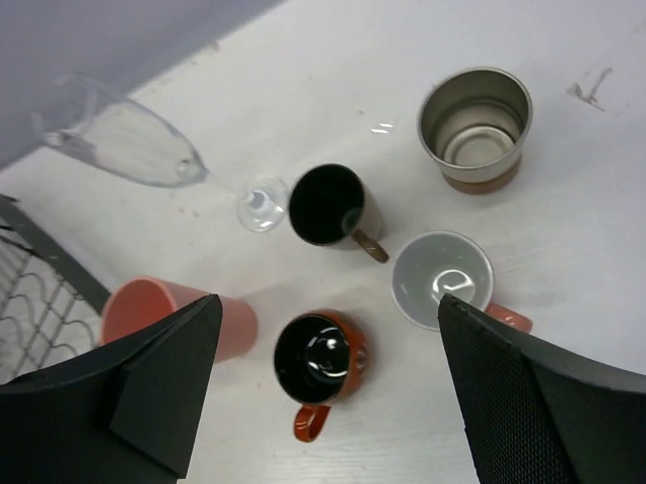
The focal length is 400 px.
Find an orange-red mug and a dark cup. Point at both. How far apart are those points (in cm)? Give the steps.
Orange-red mug: at (321, 358), depth ≈ 35.6 cm
Dark cup: at (333, 207), depth ≈ 32.8 cm
Offset in the image plane ≈ 13.3 cm
Depth offset = 35.6 - 32.8 = 2.8 cm
Straight-line distance = √(offset in the image plane² + depth offset²) = √(13.3² + 2.8²) = 13.6 cm
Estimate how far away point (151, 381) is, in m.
0.093
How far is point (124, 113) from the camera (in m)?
0.243
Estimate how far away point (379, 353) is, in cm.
35.9
